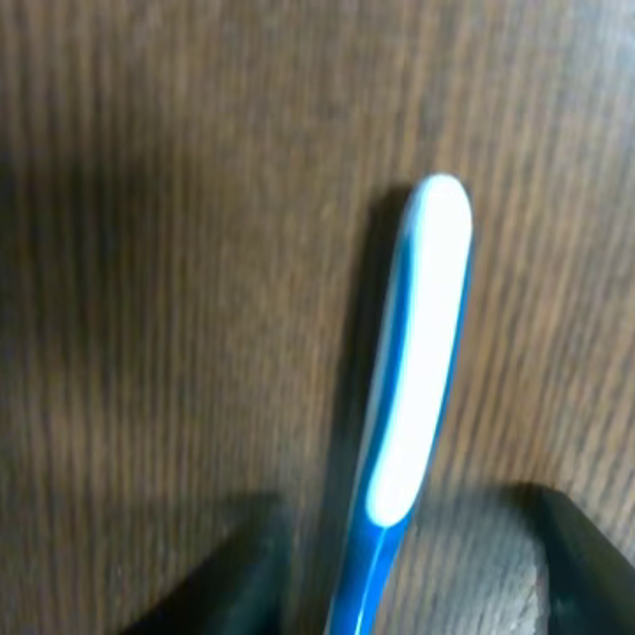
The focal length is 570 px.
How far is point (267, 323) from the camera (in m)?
0.084
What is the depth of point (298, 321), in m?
0.084
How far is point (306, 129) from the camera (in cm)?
7.5
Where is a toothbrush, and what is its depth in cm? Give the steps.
Pixel: (422, 323)
Opposite edges: (369, 401), (441, 414)
Size in the image = √((441 - 369)² + (414 - 401)²) = 73 px
Physical size ≈ 1.0 cm
Distance = focal length × physical size / size in the image = 570 × 1.0 / 73 = 7.8 cm
